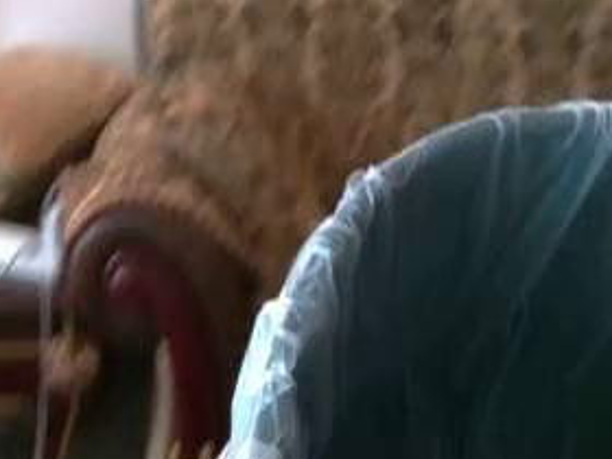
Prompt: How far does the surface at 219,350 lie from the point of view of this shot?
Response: Around 128.1 centimeters

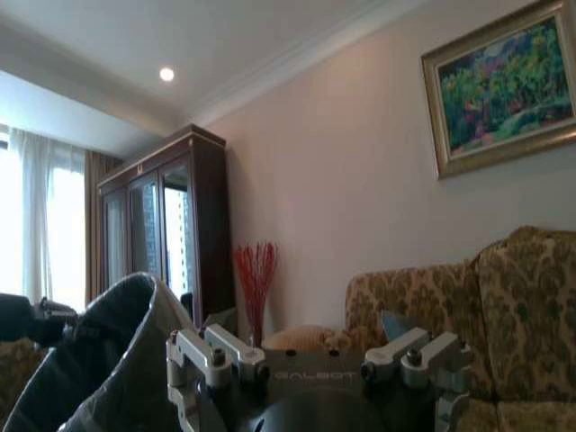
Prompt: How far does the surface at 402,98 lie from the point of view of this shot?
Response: Around 209.0 centimeters

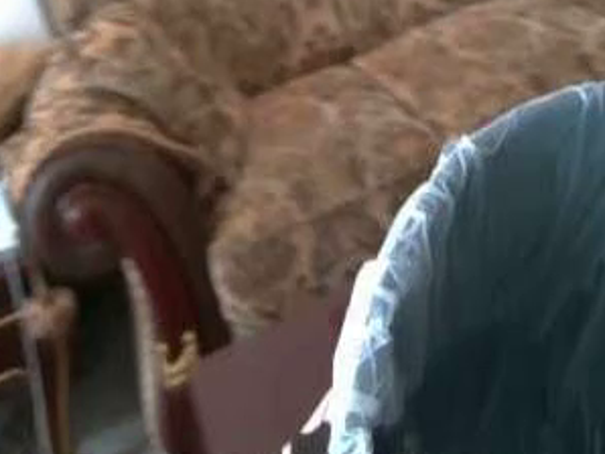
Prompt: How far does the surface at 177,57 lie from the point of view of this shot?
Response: Around 145.8 centimeters

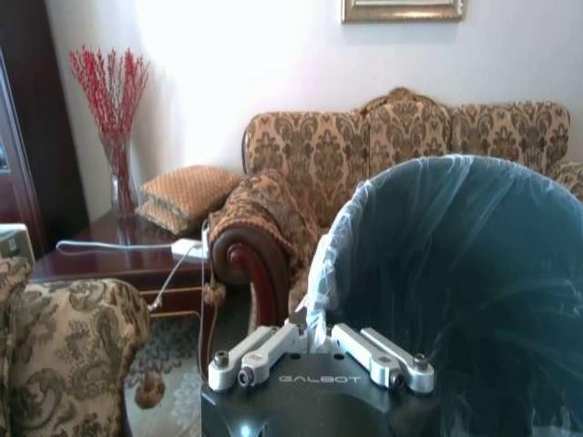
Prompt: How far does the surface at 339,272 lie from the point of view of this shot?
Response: Around 23.7 centimeters

